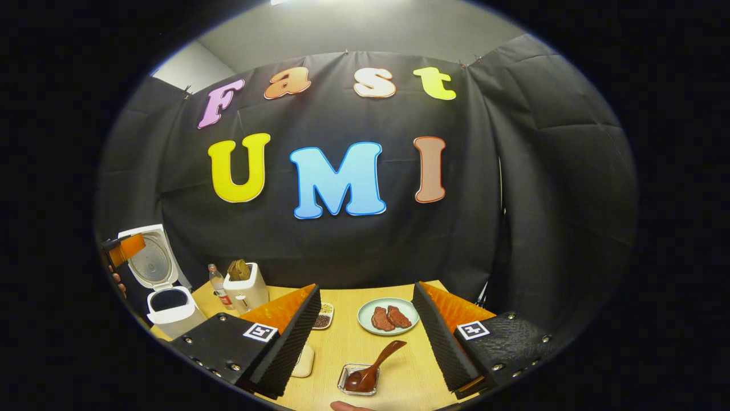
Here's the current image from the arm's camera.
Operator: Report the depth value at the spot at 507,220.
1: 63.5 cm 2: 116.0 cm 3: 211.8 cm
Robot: 1
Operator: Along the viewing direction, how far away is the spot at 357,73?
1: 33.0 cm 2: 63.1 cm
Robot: 2
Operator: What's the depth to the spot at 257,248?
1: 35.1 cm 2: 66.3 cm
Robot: 2
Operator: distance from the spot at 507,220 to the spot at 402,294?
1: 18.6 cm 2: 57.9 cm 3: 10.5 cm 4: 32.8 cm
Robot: 2
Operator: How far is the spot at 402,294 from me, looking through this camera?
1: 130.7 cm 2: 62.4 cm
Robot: 2
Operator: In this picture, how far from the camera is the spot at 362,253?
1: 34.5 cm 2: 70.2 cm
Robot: 2
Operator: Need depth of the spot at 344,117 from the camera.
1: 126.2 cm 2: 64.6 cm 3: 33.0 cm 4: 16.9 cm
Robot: 2
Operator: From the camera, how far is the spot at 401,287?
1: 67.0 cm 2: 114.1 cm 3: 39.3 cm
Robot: 1
